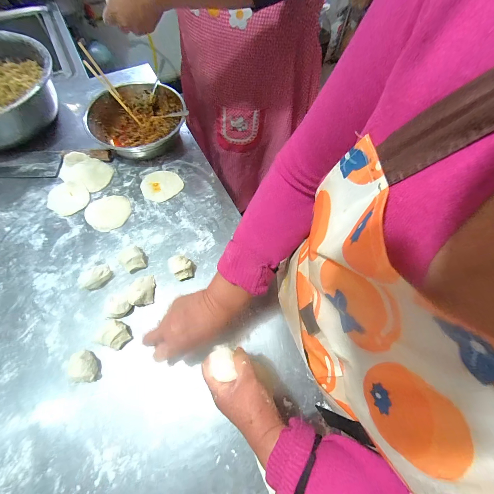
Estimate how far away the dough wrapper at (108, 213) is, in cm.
59.6
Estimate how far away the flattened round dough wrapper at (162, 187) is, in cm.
63.5
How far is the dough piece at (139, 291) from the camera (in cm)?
51.4
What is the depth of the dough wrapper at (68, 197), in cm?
61.4
